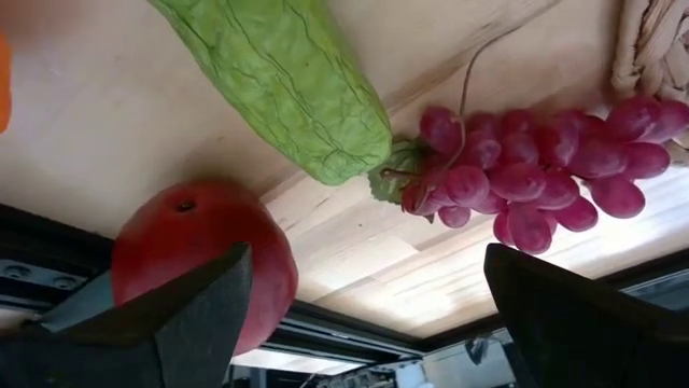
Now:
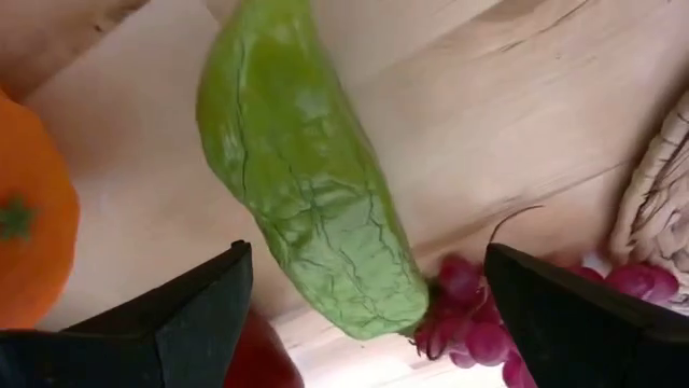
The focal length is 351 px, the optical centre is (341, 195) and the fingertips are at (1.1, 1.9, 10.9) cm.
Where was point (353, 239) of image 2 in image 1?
[275, 36]
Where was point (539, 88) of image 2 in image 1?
out of view
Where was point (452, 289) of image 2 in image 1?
[434, 142]
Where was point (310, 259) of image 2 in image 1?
[238, 67]
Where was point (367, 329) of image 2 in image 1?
[329, 165]
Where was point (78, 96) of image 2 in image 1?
out of view
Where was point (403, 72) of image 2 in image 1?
out of view
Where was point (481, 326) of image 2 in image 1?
[459, 168]
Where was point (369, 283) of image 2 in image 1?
[314, 102]
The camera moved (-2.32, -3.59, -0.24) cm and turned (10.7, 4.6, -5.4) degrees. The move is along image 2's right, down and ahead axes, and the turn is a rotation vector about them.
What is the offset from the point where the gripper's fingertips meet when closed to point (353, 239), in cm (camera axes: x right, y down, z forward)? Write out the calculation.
In image 1: (275, 36)
Lens distortion: small
With the camera's turn undone = (275, 36) rotated by (-10.7, -4.6, 5.4) degrees = (262, 101)
Disparity in y = 101 - 239 = -138 px
Pixels from centre = 101 - 195 = -94 px
Depth = (focal length · move down - pixels from centre · move ahead) / disparity = (351 · (-3.59) - (-94) · (-0.24)) / (-138) = (-1260.09 - 22.56) / (-138) = -1282.65 / (-138) = 9.3 cm
Right of the camera = (x - centre x) · depth / focal length = (353 - 341) · 9.3 / 351 = 0.3 cm
Down from the camera = (y - centre y) · depth / focal length = (239 - 195) · 9.3 / 351 = 1.2 cm
Offset = (right, down, depth) - fingertips = (0.3, 1.2, 9.3) - (1.1, 1.9, 10.9) = (-0.8, -0.7, -1.6) cm
Would the fingertips close on that exact spot? maybe
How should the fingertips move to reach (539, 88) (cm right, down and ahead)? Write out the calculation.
In image 1: out of view, so can't triangulate
Estimated depth ≈ 11.4 cm
Right of the camera = (x - centre x) · depth / focal length = (539 - 341) · 11.4 / 351 = 6.4 cm
Down from the camera = (y - centre y) · depth / focal length = (88 - 195) · 11.4 / 351 = -3.5 cm
Offset = (right, down, depth) - fingertips = (6.4, -3.5, 11.4) - (1.1, 1.9, 10.9) = (5.3, -5.4, 0.5) cm
Would the fingertips close on that exact spot? no
